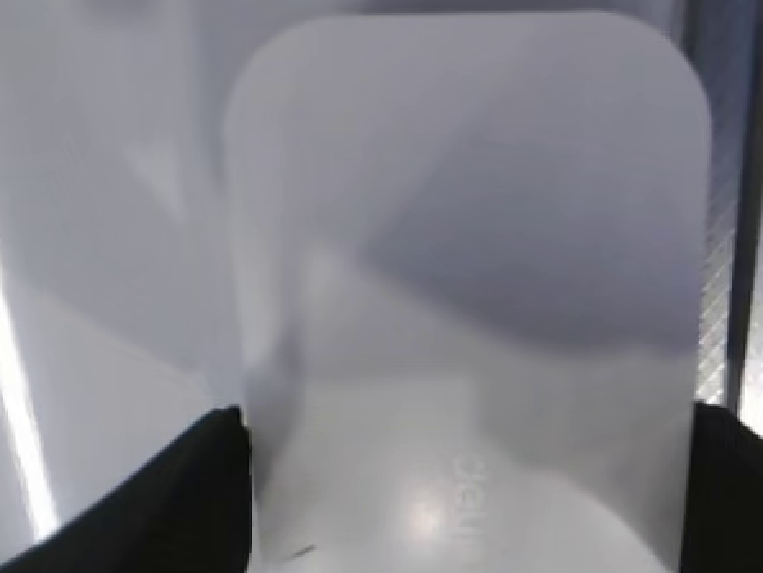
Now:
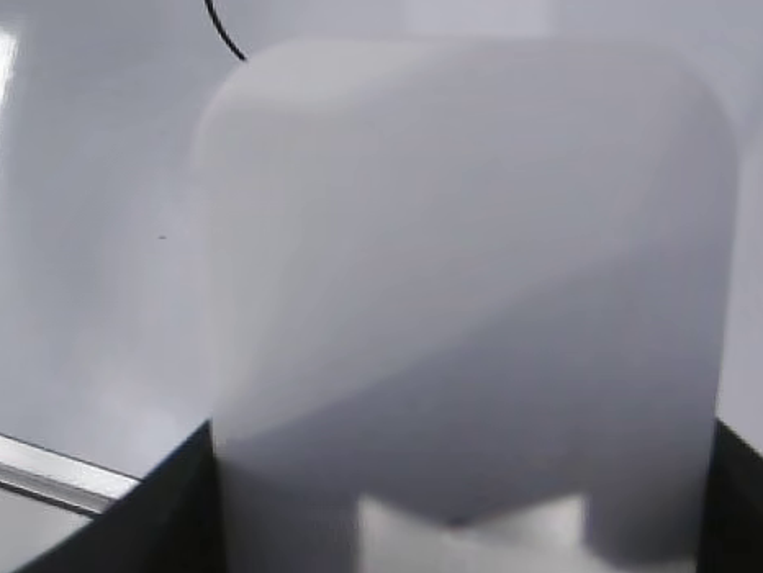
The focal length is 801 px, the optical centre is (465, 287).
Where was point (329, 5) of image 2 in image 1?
out of view
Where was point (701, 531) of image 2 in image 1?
on the gripper
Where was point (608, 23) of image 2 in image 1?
out of view
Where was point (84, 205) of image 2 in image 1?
out of view
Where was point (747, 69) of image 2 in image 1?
out of view
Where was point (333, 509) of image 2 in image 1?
moved
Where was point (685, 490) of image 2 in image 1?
on the gripper
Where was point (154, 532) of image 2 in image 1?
on the gripper
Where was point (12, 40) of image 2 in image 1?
out of view
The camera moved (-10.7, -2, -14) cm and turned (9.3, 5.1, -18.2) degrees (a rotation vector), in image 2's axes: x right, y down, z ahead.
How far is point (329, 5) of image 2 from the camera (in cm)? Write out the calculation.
In image 1: out of view, so can't triangulate
Depth by eye ≈ 27.1 cm
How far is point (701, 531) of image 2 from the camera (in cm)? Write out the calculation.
In image 1: it moves with the camera, so can't triangulate
Depth by eye ≈ 9.9 cm
